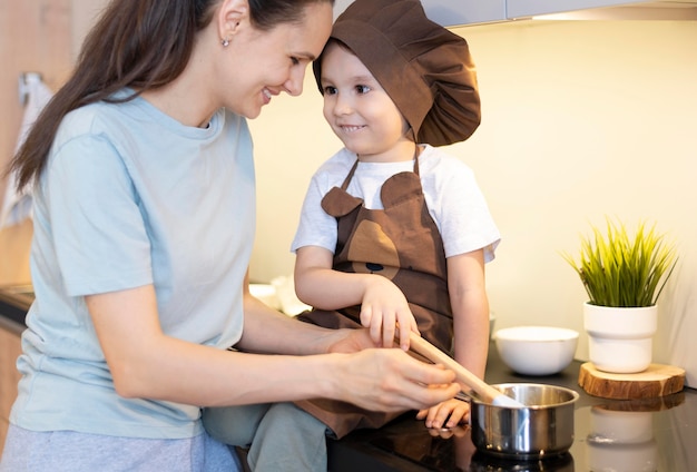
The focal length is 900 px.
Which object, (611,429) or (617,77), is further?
(617,77)

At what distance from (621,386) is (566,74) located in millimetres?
562

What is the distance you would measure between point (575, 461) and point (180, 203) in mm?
575

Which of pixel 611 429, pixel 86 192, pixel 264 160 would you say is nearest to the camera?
pixel 86 192

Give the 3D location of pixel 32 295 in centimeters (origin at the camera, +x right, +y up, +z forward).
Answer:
(-77, -15, 222)

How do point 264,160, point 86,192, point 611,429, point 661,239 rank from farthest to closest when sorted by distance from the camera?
point 264,160, point 661,239, point 611,429, point 86,192

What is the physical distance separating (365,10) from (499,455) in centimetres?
66

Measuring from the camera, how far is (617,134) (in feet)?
5.00

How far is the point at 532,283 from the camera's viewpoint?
170 centimetres

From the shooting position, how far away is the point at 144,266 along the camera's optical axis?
103cm

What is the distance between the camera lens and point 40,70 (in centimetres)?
249

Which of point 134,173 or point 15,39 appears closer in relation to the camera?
point 134,173

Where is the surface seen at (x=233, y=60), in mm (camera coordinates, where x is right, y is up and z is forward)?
(-142, 217, 1117)

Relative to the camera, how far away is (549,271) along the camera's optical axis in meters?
1.67

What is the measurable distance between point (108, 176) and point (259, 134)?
1.37 m

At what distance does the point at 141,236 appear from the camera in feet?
3.45

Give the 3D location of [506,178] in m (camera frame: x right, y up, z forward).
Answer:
(0.30, 0.11, 1.73)

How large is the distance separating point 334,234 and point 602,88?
541 millimetres

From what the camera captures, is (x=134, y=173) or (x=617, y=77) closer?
(x=134, y=173)

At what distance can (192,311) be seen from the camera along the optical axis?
1.17m

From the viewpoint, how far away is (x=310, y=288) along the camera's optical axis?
1.34 meters

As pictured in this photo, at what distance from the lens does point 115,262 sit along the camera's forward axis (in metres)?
1.02

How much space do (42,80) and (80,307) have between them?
156 centimetres
